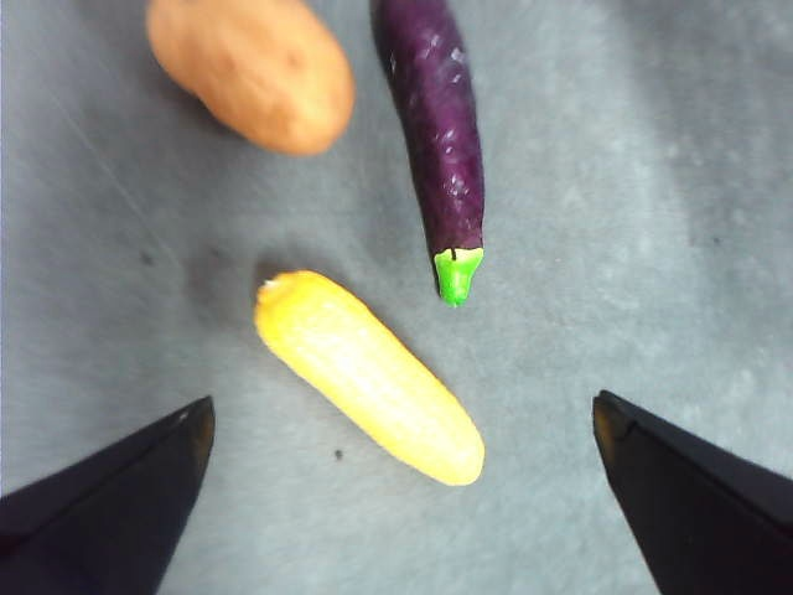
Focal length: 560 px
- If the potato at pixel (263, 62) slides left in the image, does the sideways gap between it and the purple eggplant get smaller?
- No.
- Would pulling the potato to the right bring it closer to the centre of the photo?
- Yes.
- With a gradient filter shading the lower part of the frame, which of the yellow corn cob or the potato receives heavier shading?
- The yellow corn cob.
